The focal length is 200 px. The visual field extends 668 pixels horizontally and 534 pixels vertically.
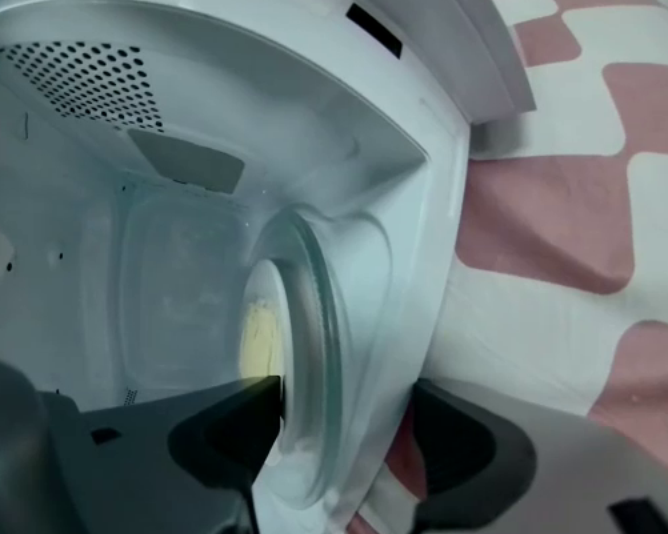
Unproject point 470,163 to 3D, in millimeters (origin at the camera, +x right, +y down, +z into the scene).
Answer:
(76, -61, 95)

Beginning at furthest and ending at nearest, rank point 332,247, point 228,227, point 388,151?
point 228,227
point 332,247
point 388,151

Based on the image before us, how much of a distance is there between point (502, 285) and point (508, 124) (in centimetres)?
9.1

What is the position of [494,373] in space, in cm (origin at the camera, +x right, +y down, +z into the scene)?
(7.2, 4.7, 6.7)

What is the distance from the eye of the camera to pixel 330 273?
0.104 metres

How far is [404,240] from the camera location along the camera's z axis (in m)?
0.073

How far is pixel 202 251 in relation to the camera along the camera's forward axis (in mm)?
243

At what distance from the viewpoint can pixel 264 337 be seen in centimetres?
13.0

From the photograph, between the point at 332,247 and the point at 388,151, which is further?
the point at 332,247

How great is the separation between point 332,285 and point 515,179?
0.353 ft

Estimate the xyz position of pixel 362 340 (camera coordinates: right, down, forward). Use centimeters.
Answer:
(1.2, 3.1, 8.1)

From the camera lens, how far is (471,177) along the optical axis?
0.306 ft

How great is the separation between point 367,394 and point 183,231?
27.5 cm

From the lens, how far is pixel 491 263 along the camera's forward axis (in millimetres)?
80

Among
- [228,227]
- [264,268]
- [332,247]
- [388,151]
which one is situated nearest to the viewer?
[388,151]

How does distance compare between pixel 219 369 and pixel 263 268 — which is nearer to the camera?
pixel 263 268

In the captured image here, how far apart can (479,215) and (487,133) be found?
0.172 feet

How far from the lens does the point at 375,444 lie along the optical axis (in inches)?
2.90

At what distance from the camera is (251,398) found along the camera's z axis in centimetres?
6.1

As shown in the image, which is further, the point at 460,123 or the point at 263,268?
the point at 263,268

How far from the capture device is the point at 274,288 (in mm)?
121

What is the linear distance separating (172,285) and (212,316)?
6.9 centimetres

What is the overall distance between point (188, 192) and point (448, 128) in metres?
0.270
